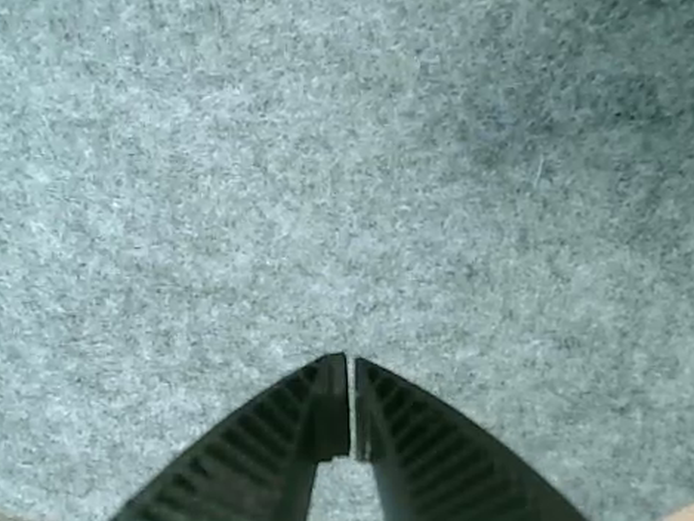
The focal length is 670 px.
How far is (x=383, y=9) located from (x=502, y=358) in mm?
102

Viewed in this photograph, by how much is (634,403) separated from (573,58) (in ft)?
0.324

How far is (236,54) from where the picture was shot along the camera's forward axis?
0.586 ft

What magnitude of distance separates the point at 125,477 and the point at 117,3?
0.150m

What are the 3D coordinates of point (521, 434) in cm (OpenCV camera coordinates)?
(5.3, 5.3, 20.0)

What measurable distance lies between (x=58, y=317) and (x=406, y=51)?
5.33 inches

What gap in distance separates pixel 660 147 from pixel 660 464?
93mm

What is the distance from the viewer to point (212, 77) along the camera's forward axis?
18.2cm

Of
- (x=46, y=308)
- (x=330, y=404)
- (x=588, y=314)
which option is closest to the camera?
(x=330, y=404)

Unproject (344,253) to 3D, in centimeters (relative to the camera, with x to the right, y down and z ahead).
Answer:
(-0.1, -0.2, 19.1)

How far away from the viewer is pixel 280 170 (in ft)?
0.613

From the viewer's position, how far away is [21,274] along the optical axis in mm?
214

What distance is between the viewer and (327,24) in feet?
0.562

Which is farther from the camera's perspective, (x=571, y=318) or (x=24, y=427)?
(x=24, y=427)

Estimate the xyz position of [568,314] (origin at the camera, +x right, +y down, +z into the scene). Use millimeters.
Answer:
(62, 15, 184)

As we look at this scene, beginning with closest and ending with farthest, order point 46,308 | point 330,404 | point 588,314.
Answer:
point 330,404
point 588,314
point 46,308

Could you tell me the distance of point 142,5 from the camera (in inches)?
7.06

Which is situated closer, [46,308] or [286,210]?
[286,210]

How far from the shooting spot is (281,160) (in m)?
0.186

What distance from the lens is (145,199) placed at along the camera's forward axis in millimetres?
197

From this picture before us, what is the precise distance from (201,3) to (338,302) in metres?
0.089

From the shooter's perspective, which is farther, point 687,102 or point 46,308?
point 46,308

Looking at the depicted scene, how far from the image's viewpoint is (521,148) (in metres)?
0.172
